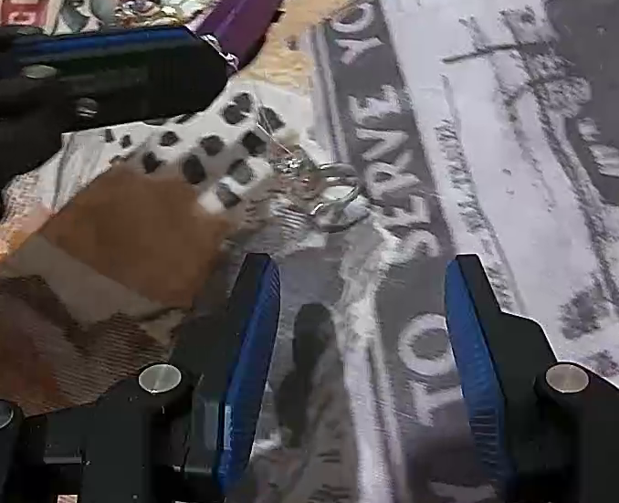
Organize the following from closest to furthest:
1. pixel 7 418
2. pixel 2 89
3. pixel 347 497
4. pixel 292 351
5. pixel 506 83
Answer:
pixel 7 418, pixel 2 89, pixel 347 497, pixel 292 351, pixel 506 83

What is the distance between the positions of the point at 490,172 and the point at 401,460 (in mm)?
85

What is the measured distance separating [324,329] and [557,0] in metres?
0.140

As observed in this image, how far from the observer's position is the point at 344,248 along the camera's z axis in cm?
15.6

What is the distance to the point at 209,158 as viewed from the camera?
0.183m

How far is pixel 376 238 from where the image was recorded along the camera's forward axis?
0.155 m

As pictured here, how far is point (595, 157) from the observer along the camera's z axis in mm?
154

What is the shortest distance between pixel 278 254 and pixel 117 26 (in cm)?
16.5

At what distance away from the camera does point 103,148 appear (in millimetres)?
257

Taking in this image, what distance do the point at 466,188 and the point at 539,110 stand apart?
3.8cm

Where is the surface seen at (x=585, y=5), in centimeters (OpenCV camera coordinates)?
(9.9, -8.5, 17.0)

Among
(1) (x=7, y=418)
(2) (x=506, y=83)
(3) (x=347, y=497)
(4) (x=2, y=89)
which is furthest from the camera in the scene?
(2) (x=506, y=83)

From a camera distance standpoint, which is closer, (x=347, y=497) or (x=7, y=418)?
(x=7, y=418)

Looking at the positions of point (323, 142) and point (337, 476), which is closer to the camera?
point (337, 476)

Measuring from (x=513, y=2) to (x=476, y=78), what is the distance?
3.8 centimetres

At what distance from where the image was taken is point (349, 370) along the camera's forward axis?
0.138m

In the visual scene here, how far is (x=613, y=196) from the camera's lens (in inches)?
5.80

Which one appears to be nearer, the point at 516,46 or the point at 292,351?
the point at 292,351

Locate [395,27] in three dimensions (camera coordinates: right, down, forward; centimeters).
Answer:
(2.9, -7.6, 18.1)

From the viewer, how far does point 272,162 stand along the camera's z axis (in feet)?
0.577

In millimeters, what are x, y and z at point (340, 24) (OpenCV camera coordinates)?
(10, -81, 191)

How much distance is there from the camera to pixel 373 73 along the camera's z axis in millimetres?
178

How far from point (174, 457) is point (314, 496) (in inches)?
2.34
